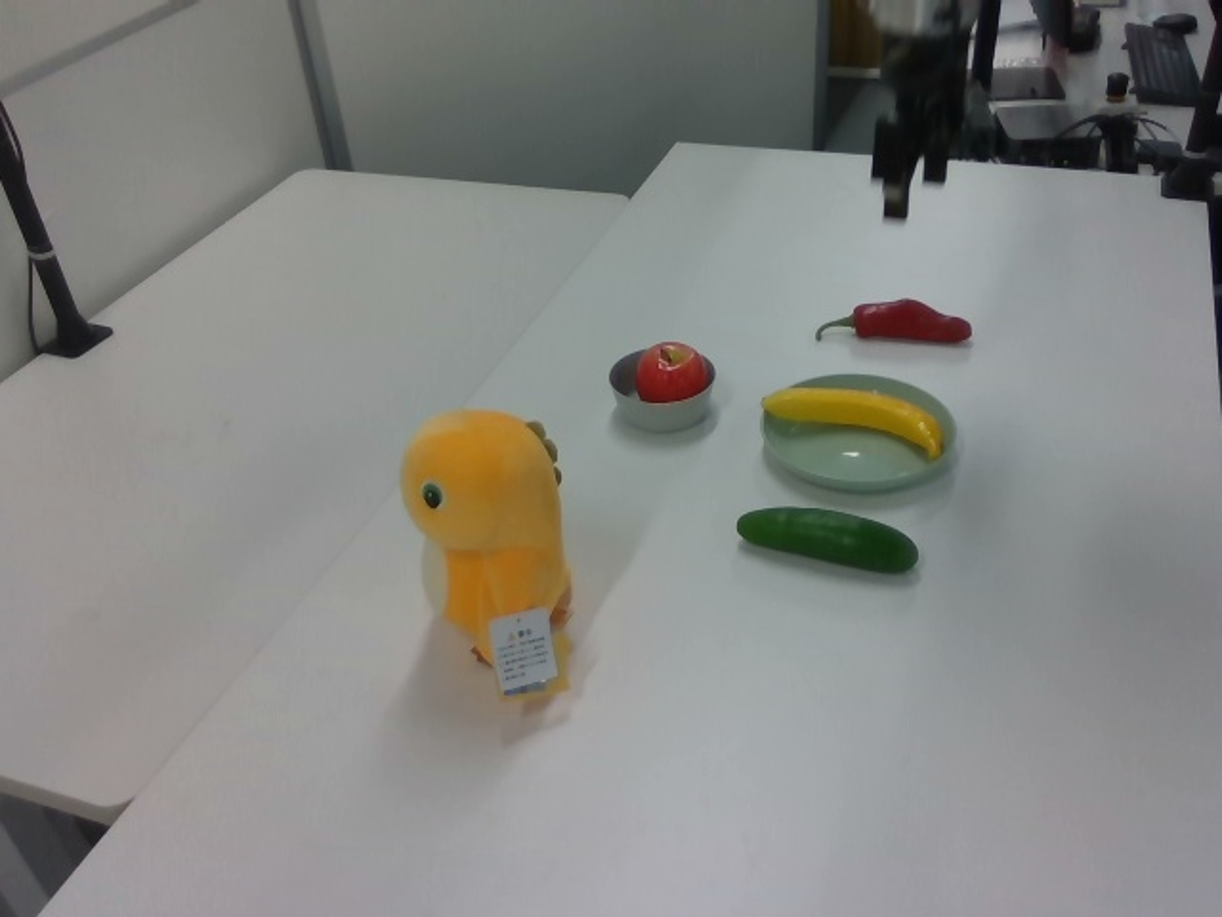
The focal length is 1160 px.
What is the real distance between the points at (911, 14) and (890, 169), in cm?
13.7
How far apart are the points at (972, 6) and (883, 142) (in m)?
0.127
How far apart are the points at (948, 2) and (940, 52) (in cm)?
4.3
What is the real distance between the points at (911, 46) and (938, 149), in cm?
13.3
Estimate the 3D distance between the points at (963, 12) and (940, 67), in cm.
4.8
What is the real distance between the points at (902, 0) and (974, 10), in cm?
6.4
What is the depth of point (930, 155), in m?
1.118
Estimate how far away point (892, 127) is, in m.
1.004
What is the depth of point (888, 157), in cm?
101.7
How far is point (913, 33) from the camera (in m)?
0.986
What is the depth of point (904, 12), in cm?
96.9
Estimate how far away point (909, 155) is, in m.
1.039
